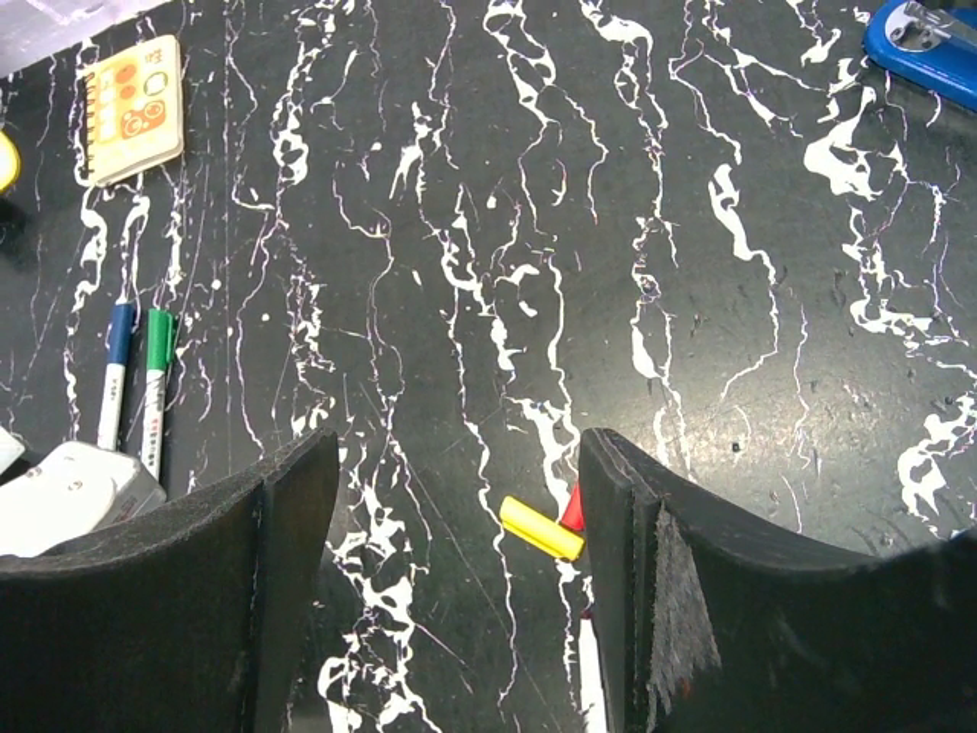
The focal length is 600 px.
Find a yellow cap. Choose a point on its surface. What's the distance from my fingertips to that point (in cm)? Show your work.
Where the fingertips would meet: at (456, 439), depth ≈ 14.9 cm
Yellow cap: at (521, 519), depth ≈ 28.3 cm
Forward = object depth - fingertip depth = 28.3 - 14.9 = 13.4 cm
Right of the fingertips ≈ 2.3 cm
Down from the fingertips ≈ 5.3 cm
Total distance = sqrt(forward^2 + right^2 + down^2) = sqrt(13.4^2 + 2.3^2 + 5.3^2) = 14.6 cm
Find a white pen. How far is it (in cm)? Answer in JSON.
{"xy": [161, 321], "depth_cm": 38.1}
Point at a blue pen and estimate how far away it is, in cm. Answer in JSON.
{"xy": [124, 313], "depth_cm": 39.5}
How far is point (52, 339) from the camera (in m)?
0.421
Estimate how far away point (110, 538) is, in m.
0.081
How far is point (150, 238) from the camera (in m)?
0.412
